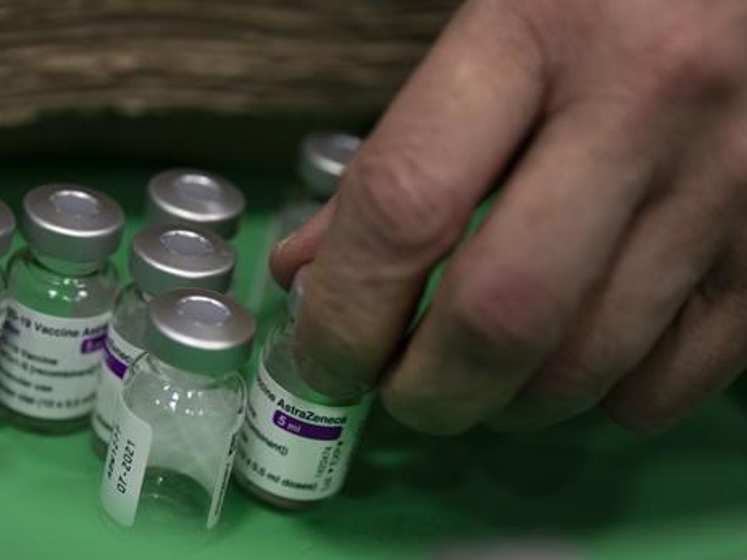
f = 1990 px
1. In this picture, how far from the camera is the spot at pixel <368, 483>? Reply in plain English.
The spot at pixel <368, 483> lies at roughly 40.2 centimeters from the camera.
2. Measure how far the glass vaccine vial at pixel <58, 307> and the spot at pixel <176, 58> are from each other. Reply in plain English.
The direct distance between the glass vaccine vial at pixel <58, 307> and the spot at pixel <176, 58> works out to 7.0 centimeters.
3. Is it the case that the spot at pixel <176, 58> lies farther from the camera than the spot at pixel <728, 302>? Write 1 for yes and 0 for no.
1
